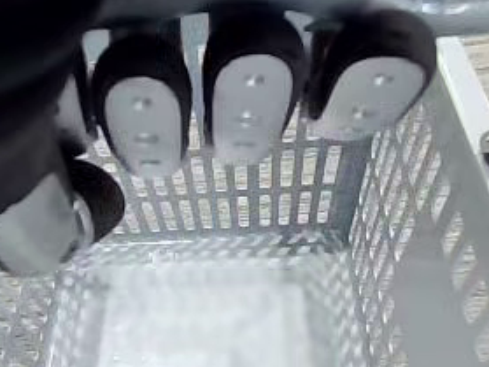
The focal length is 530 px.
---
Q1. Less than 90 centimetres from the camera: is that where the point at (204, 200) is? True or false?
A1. true

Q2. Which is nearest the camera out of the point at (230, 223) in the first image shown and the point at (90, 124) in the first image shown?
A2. The point at (90, 124) in the first image shown is closer to the camera.

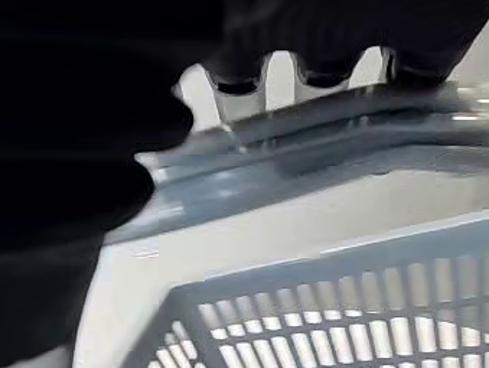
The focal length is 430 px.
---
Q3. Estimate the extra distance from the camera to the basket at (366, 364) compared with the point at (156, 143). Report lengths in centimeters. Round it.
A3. by 23 centimetres

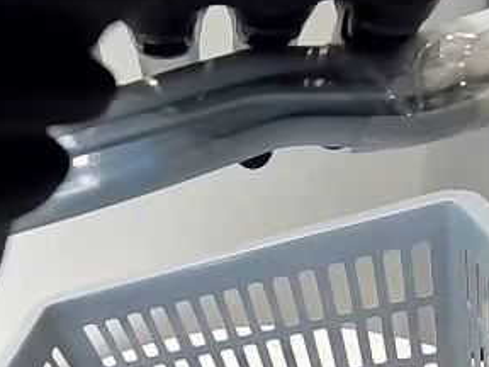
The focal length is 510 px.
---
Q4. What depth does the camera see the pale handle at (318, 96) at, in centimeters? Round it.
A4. It's 9 centimetres away.

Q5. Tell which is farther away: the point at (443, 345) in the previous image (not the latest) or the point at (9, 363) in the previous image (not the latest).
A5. The point at (443, 345) in the previous image (not the latest), I'd say.

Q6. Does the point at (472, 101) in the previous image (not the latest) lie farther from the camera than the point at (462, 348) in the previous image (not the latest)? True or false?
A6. false

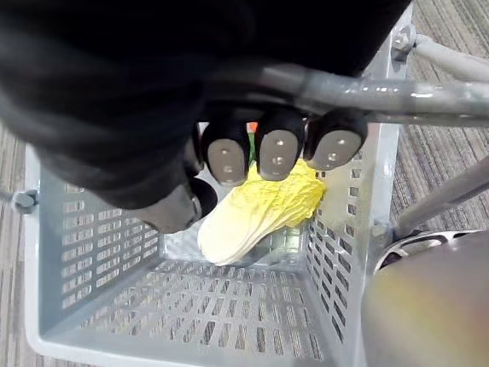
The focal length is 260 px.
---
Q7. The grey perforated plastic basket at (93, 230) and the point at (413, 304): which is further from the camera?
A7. The grey perforated plastic basket at (93, 230) is deeper.

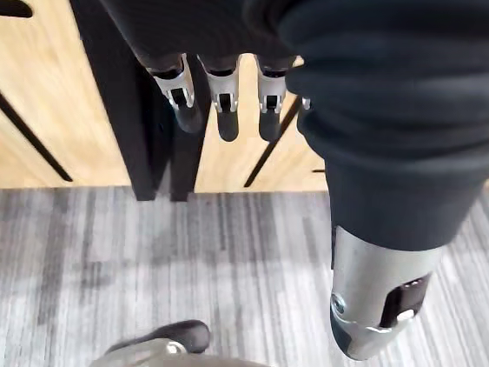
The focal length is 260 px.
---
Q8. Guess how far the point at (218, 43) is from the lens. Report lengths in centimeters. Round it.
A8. About 7 centimetres from the camera.

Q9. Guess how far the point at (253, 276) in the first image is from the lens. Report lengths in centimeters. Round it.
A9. Depth: 38 centimetres.

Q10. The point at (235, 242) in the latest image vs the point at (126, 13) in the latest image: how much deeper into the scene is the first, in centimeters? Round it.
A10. The point at (235, 242) in the latest image sits 64 centimetres further back.

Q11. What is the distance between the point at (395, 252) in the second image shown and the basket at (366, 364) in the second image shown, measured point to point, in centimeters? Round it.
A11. About 9 centimetres apart.

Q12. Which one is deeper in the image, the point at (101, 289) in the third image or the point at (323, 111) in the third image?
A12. The point at (101, 289) in the third image is further away.

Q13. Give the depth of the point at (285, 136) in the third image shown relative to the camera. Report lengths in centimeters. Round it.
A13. 9 centimetres from the camera.

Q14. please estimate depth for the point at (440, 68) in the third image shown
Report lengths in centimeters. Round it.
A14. 9 centimetres.

